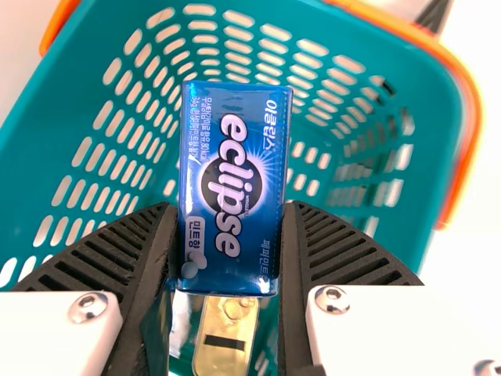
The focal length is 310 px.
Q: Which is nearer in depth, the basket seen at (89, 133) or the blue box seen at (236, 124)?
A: The blue box, I think.
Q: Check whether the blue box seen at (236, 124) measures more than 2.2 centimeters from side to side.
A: Yep
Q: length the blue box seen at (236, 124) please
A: I make the blue box seen at (236, 124) about 8 centimeters.
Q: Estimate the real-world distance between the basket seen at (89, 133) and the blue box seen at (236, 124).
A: It comes to 18 centimeters.
